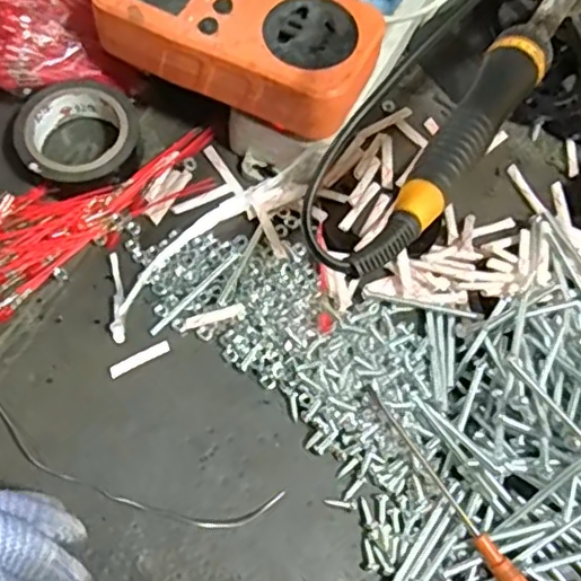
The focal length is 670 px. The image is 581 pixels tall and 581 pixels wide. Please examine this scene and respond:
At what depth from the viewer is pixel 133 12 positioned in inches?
12.22

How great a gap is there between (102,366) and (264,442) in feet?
0.27

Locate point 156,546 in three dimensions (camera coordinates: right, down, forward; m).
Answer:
(-0.057, 0.109, 0.274)

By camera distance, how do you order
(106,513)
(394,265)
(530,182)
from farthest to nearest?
1. (530,182)
2. (394,265)
3. (106,513)

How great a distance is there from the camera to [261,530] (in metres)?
0.28

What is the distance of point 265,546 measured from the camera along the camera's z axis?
0.28m

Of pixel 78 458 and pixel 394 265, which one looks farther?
pixel 394 265

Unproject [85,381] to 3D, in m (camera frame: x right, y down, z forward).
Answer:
(-0.094, 0.042, 0.298)

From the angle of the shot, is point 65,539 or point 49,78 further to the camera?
point 49,78

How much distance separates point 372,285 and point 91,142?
0.17 metres

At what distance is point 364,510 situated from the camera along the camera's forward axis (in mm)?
289

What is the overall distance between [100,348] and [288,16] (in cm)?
17.3

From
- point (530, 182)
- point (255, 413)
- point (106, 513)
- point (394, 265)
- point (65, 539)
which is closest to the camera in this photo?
point (65, 539)

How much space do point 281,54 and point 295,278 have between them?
10.1 cm

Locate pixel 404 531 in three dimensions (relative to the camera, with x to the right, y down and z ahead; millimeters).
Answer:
(49, 104, 285)

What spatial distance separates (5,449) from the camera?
0.28m

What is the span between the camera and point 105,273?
0.32m

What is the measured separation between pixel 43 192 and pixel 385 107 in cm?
18.8

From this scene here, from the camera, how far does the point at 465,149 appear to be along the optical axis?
0.26 m

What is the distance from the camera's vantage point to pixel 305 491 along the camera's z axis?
0.29 metres

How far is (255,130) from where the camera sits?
0.34m

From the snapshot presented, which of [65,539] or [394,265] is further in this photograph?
[394,265]

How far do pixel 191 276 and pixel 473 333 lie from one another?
13.5cm
